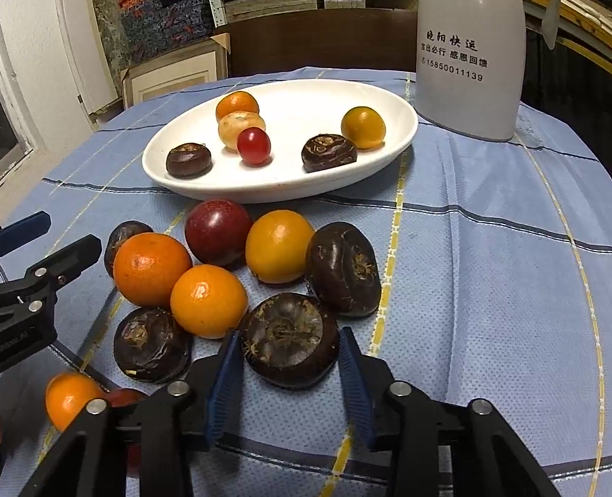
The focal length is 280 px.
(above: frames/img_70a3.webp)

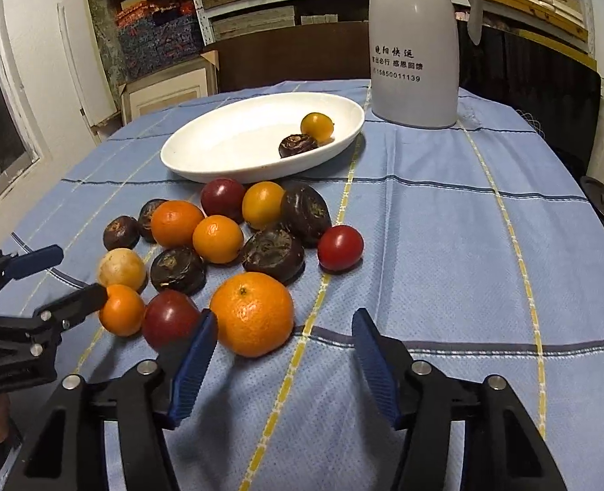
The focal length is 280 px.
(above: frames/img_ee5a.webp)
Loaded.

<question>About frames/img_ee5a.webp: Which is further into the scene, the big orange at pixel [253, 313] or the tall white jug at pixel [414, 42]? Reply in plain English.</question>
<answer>Of the big orange at pixel [253, 313] and the tall white jug at pixel [414, 42], the camera is farther from the tall white jug.</answer>
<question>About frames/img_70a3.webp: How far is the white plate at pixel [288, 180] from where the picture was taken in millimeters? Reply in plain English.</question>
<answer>The z-distance from the camera to the white plate at pixel [288, 180] is 156 millimetres.</answer>
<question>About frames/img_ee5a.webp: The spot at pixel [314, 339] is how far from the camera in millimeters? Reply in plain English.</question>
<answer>Judging by eye, the spot at pixel [314, 339] is 150 millimetres from the camera.</answer>
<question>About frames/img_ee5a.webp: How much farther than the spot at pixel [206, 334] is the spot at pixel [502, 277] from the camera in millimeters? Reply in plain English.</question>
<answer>The spot at pixel [502, 277] sits deeper in the scene than the spot at pixel [206, 334], by 58 millimetres.</answer>
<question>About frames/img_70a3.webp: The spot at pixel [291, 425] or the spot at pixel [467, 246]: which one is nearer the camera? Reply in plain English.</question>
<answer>Measured from the camera, the closer of the spot at pixel [291, 425] and the spot at pixel [467, 246] is the spot at pixel [291, 425].</answer>
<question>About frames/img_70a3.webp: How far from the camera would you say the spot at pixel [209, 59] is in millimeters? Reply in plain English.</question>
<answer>The distance between the lens and the spot at pixel [209, 59] is 944 millimetres.</answer>
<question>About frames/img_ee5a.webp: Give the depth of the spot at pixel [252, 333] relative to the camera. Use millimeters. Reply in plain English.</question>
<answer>Seen from the camera, the spot at pixel [252, 333] lies at a depth of 128 millimetres.</answer>
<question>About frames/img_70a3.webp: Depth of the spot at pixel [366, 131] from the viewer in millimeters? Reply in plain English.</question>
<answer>Looking through the camera, the spot at pixel [366, 131] is about 212 millimetres away.</answer>
